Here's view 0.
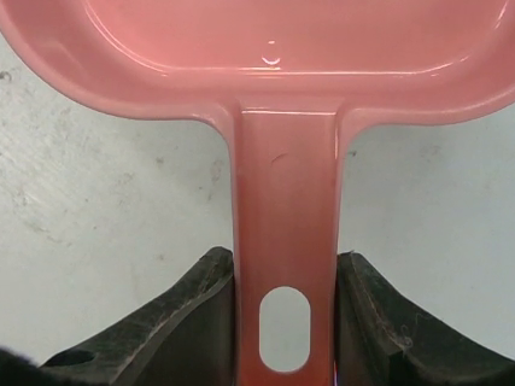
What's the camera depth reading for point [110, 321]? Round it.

I'd say 0.34 m.

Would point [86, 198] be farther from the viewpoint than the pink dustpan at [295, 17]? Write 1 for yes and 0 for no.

1

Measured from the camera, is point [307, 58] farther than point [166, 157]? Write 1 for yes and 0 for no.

0

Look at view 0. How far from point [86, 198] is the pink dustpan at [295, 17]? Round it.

The distance is about 0.22 m.

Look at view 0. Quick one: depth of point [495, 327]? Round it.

Roughly 0.38 m.

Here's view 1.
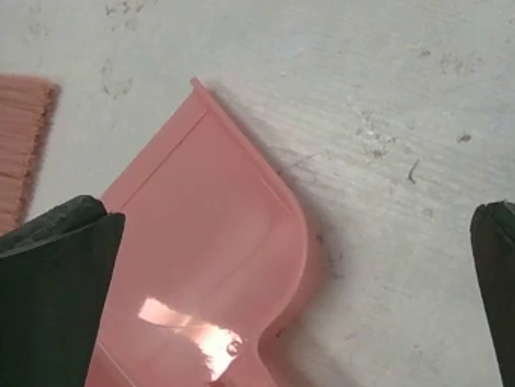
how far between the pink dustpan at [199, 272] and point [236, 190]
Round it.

Just about 0.04 m.

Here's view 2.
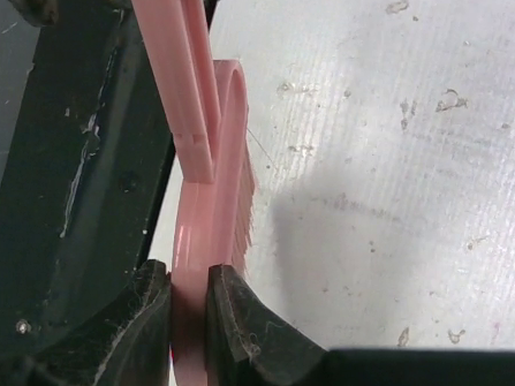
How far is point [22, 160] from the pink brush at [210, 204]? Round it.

approx 0.27 m

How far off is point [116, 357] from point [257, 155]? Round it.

Approximately 0.23 m.

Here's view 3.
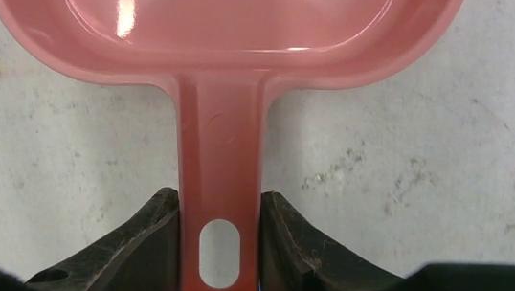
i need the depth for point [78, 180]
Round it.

0.18 m or so.

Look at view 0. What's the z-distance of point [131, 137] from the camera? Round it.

Estimated at 0.32 m.

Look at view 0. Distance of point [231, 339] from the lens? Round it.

I'd estimate 0.13 m.

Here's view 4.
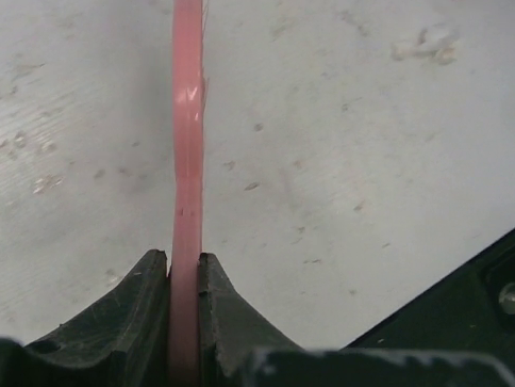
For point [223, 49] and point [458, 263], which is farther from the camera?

Probably point [458, 263].

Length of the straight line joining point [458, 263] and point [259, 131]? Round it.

approx 0.22 m

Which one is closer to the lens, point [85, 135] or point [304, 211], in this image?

Pretty sure it's point [85, 135].

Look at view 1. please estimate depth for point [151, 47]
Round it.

0.37 m or so.

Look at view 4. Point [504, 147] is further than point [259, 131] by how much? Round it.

Around 0.10 m, I think.

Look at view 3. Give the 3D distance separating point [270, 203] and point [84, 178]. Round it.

Looks like 0.10 m.

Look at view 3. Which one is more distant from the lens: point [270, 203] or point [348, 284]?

Point [270, 203] is further.

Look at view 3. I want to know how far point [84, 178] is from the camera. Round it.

It's 0.18 m away.

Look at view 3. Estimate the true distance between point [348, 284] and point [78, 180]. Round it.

Roughly 0.15 m in a straight line.

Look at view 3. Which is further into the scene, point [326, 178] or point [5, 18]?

Point [326, 178], by depth.

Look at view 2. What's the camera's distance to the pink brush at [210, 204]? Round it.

It's roughly 0.14 m from the lens.

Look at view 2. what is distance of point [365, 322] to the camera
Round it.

Estimated at 0.27 m.

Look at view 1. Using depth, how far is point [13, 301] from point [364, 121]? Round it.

Around 0.23 m.

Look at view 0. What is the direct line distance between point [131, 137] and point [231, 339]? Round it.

Close to 0.21 m.

